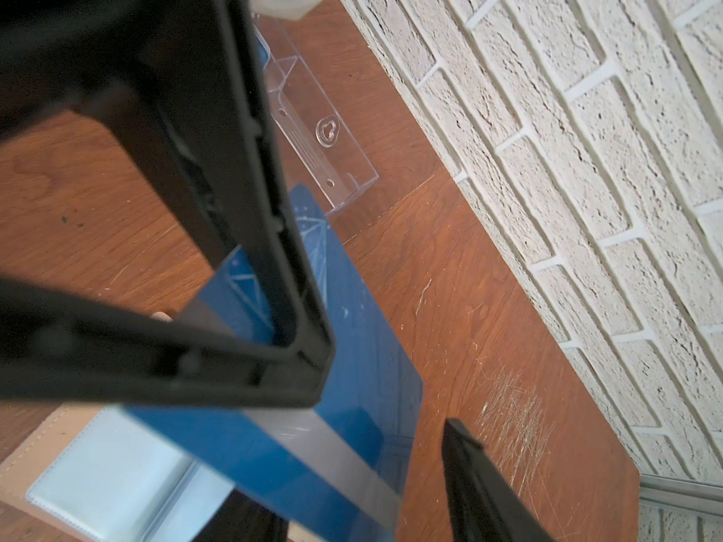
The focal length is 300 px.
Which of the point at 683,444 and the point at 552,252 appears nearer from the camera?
the point at 552,252

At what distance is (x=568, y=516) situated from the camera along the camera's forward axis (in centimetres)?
38.0

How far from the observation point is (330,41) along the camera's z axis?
0.390m

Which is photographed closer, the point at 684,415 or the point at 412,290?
the point at 412,290

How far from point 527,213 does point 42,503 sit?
1.627 ft

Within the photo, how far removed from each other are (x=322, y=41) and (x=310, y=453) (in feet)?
1.438

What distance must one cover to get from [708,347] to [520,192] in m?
0.288

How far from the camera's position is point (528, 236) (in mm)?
424

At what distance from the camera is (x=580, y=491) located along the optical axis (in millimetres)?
409

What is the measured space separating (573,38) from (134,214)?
41.8cm

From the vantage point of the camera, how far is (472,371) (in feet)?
1.179

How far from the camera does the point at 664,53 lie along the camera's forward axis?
26.0 cm

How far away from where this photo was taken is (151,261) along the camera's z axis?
0.222 metres

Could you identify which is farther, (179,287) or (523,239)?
(523,239)

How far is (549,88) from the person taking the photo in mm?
322

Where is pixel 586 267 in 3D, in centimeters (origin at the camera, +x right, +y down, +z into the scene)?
(30.4, -0.5, 39.9)

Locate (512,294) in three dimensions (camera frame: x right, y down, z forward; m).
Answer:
(0.228, 0.032, 0.449)
